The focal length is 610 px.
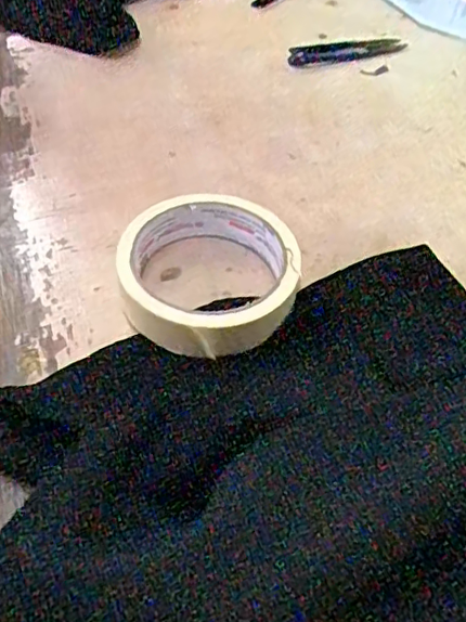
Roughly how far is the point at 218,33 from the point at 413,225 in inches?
9.50

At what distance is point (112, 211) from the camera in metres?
0.369

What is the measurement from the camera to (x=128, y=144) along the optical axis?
0.410 meters

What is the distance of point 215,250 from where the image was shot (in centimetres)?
35.0

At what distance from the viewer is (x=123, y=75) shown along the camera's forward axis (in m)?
0.459

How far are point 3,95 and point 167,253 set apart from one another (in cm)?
18.9

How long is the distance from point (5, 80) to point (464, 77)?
35.2 centimetres

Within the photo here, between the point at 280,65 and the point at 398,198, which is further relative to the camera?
the point at 280,65

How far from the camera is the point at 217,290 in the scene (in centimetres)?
33.7

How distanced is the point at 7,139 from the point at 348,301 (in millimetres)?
248

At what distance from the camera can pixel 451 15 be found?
535 millimetres

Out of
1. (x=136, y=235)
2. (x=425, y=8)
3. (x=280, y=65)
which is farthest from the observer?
(x=425, y=8)

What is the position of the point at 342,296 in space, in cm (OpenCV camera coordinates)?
(5.8, -0.8, 32.9)

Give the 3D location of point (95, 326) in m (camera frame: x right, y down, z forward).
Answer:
(-0.071, 0.008, 0.315)

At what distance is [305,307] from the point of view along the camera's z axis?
0.325 meters

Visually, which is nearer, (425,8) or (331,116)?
(331,116)

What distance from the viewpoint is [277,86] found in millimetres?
454

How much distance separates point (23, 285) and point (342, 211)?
0.646 feet

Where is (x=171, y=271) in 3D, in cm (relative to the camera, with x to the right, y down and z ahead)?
(-3.5, -2.2, 34.3)

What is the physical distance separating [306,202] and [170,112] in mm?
125

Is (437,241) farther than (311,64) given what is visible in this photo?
No

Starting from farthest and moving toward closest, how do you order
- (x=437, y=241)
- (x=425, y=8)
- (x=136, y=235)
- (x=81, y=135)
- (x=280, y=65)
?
(x=425, y=8) → (x=280, y=65) → (x=81, y=135) → (x=437, y=241) → (x=136, y=235)

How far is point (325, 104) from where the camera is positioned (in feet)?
1.456
